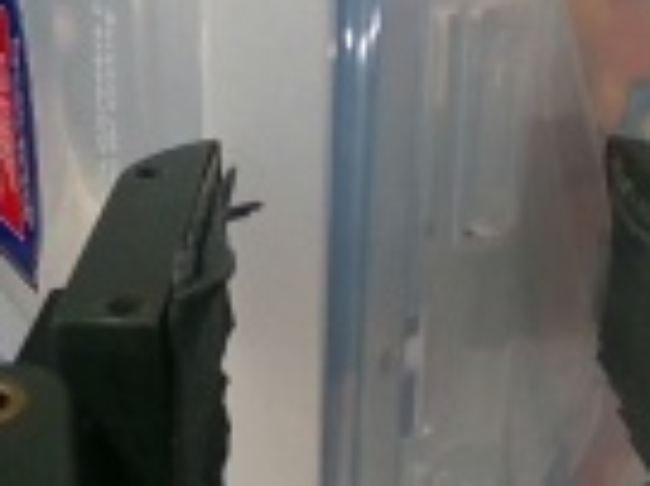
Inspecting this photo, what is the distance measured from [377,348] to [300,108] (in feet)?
0.075

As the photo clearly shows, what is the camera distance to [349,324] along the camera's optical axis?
88 mm

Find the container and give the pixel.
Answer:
(320, 69)

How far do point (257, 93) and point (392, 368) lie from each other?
0.104ft

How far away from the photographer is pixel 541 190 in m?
0.094

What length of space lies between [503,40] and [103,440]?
0.144 ft

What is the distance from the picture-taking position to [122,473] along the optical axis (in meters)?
0.075

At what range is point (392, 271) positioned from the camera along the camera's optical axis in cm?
8.7

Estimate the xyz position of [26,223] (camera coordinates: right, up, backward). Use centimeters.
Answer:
(-5.7, 0.4, -20.1)

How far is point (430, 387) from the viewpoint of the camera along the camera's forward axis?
0.092 m

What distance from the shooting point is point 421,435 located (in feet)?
0.308

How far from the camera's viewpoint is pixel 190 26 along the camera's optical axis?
119 millimetres

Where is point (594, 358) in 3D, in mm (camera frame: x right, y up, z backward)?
(29, -12, -113)

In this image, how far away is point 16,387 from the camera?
2.75 inches
